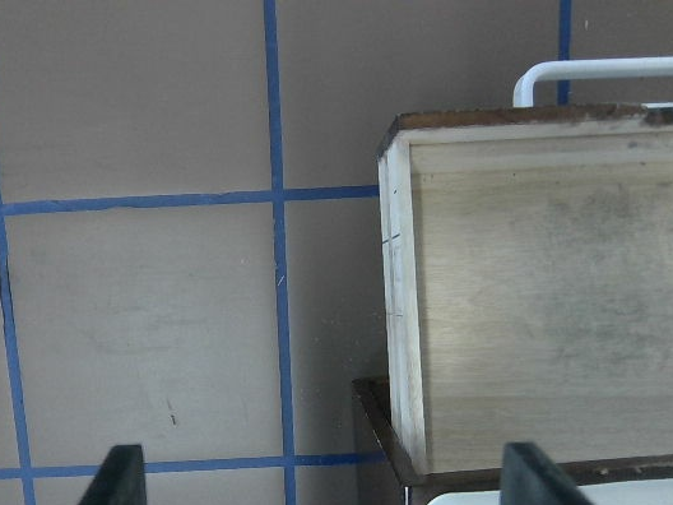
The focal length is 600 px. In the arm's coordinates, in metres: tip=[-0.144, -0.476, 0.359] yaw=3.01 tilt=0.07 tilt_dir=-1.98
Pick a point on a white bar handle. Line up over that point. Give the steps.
White bar handle: at (629, 66)
Where the gripper would land: (295, 292)
Gap right in the image ≈ 0.202 m
Gap up in the image ≈ 0.150 m
Image right, in the arm's axes = (cos(yaw), sin(yaw)) = (cos(3.01), sin(3.01)) = (-0.991, 0.131)
Image up, in the arm's axes = (-sin(yaw), cos(yaw)) = (-0.131, -0.991)
Move = gap right * image right + gap up * image up = 0.202 * (-0.991, 0.131) + 0.150 * (-0.131, -0.991) = (-0.220, -0.122) m
New position = tip + move = (-0.144, -0.476) + (-0.220, -0.122) = (-0.364, -0.598) m
Length of the move = sqrt((-0.220)^2 + (-0.122)^2) = 0.252 m
Lined up already (within 0.02 m)? 0.252 >= 0.02, so no
